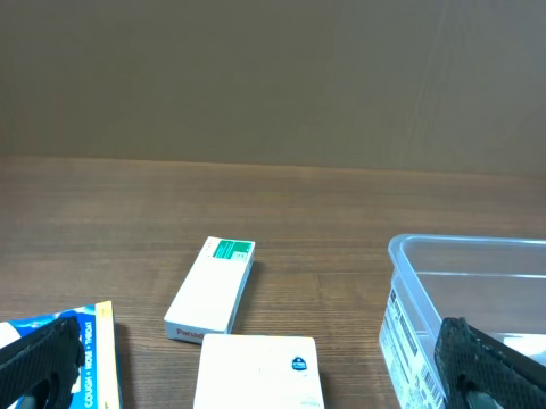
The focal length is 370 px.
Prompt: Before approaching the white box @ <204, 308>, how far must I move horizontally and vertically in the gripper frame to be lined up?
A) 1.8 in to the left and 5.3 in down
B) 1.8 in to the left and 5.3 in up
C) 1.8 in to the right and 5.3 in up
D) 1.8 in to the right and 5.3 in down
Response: A) 1.8 in to the left and 5.3 in down

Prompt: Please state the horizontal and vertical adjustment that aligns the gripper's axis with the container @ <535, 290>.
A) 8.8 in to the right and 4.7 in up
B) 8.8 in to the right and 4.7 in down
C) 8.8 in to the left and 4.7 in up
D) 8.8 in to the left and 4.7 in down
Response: B) 8.8 in to the right and 4.7 in down

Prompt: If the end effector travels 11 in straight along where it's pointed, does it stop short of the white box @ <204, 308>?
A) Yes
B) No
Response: B) No

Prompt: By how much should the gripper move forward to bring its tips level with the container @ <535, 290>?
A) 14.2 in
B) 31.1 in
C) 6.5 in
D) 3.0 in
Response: C) 6.5 in

